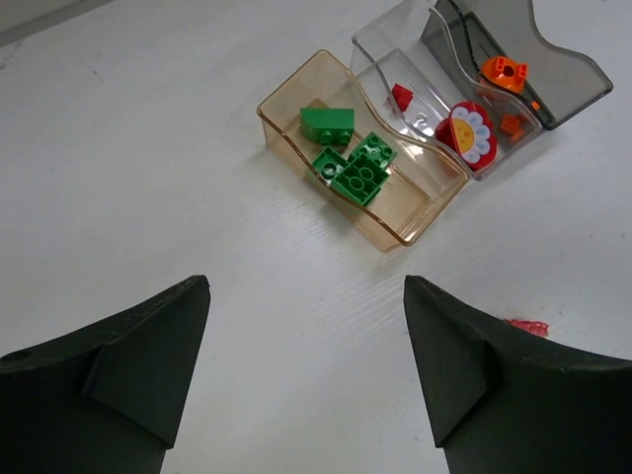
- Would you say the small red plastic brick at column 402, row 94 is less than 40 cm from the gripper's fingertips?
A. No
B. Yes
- B.
